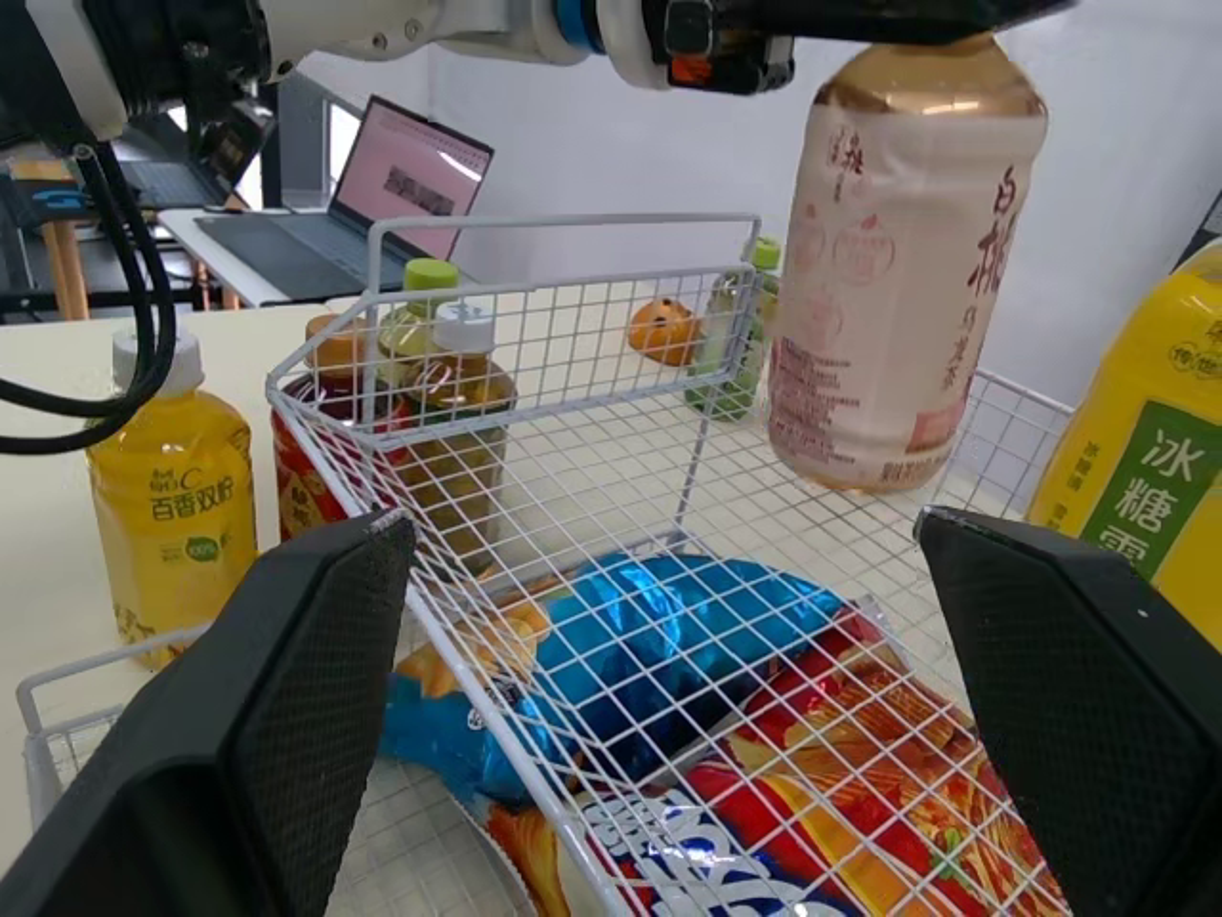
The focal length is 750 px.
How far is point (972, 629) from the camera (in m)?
0.091
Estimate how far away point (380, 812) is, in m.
0.301
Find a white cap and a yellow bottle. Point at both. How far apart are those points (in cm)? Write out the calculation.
White cap: pixel (464, 329), depth ≈ 35.3 cm
Yellow bottle: pixel (172, 482), depth ≈ 29.3 cm
Gap in the image plane ≈ 12.6 cm
Depth gap = 35.3 - 29.3 = 6.0 cm
Straight-line distance = √(gap in the image plane² + depth gap²) = √(12.6² + 6.0²) = 14.0 cm
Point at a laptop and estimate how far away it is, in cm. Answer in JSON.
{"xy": [413, 167], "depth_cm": 110.7}
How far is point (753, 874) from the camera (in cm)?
22.3
